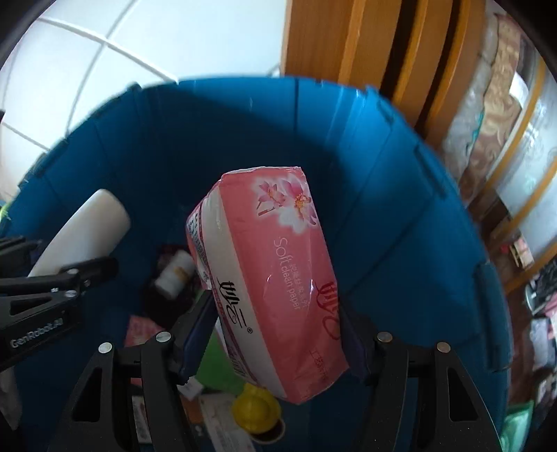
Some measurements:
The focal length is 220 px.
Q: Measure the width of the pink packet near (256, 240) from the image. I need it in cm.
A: About 6.0 centimetres across.
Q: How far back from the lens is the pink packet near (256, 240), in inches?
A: Around 3.5 inches.
